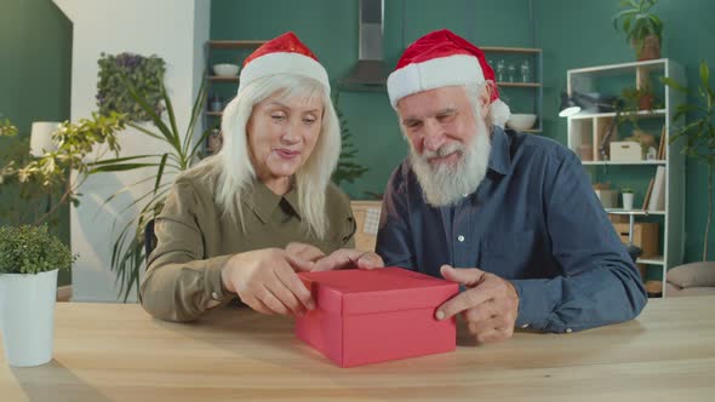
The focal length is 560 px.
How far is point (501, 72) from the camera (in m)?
6.020
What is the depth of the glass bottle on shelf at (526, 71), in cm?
595.7
